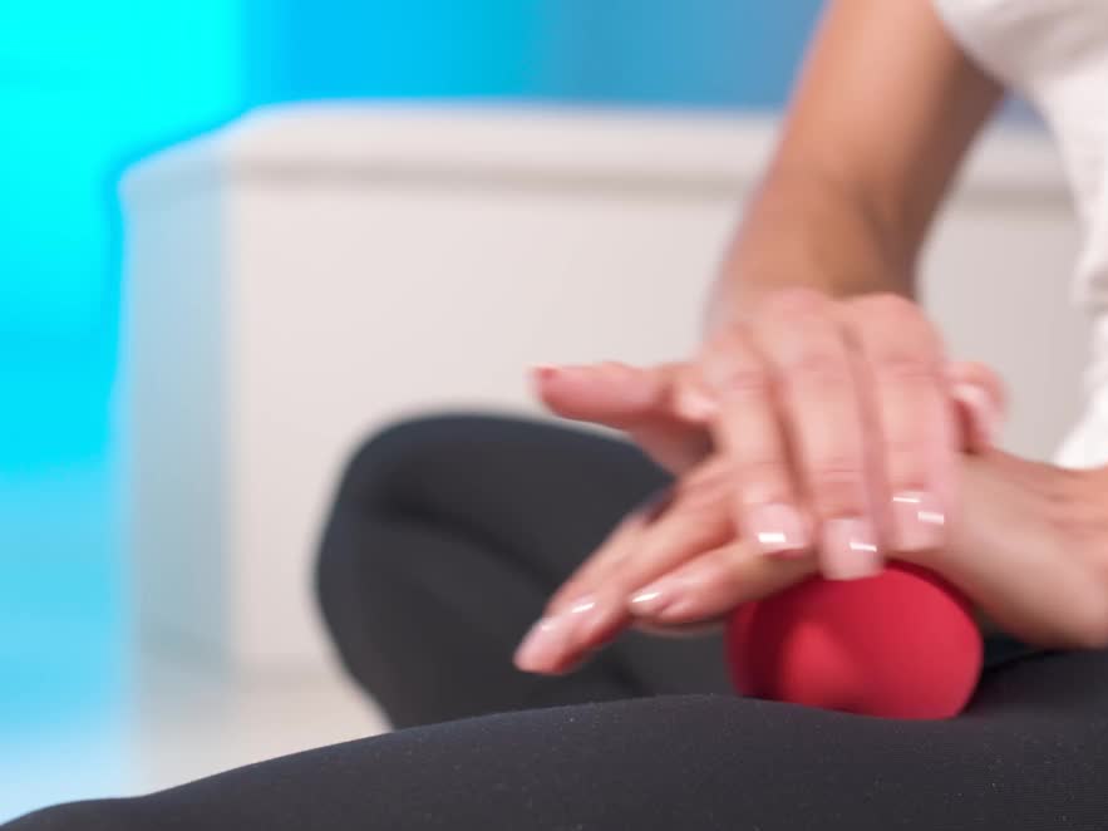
Question: Sanity check: how long is the red massage ball at (860, 645) really? In cm, please. Just the number.
Answer: 6.4

